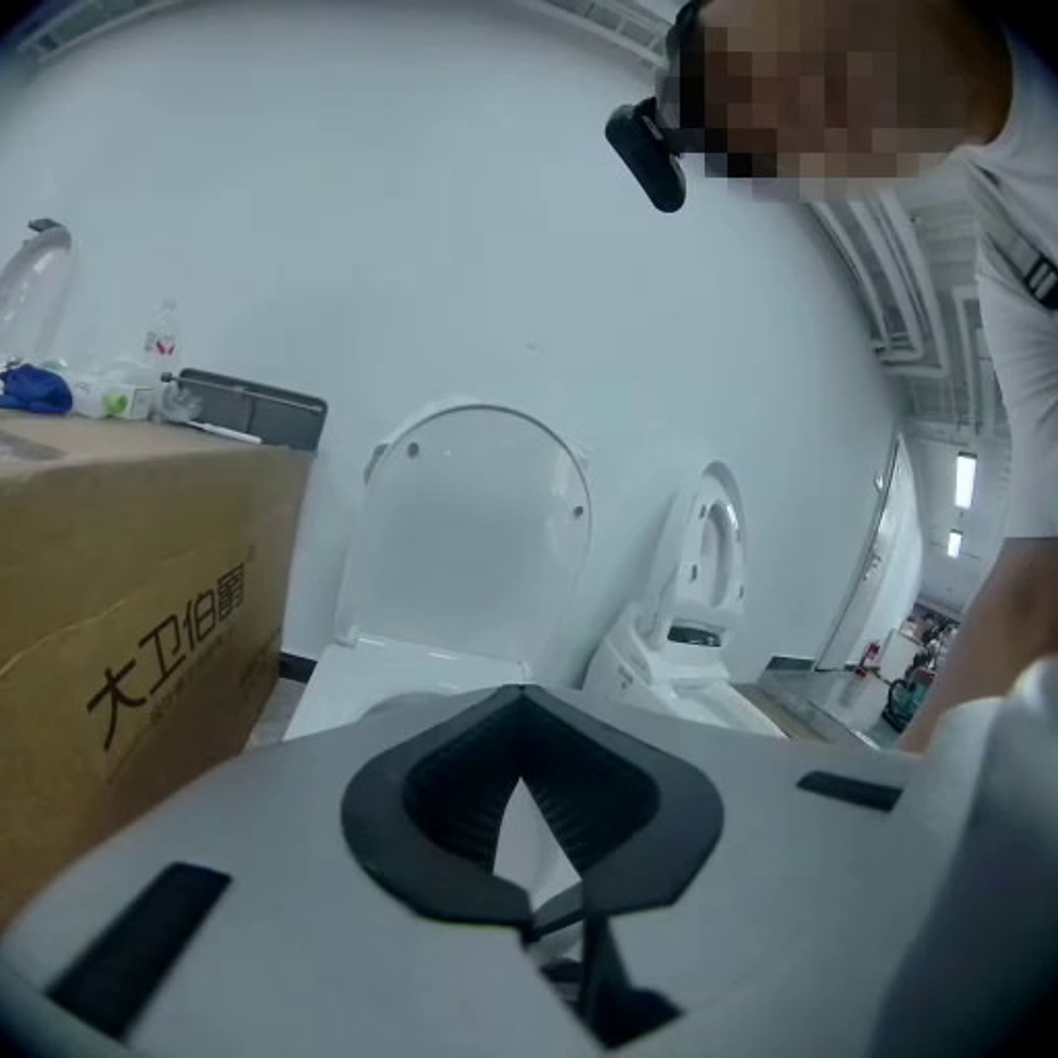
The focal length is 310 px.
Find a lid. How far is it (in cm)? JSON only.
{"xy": [472, 527], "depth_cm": 45.5}
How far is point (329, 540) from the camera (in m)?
0.671
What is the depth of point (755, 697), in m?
1.229
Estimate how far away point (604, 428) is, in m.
0.786
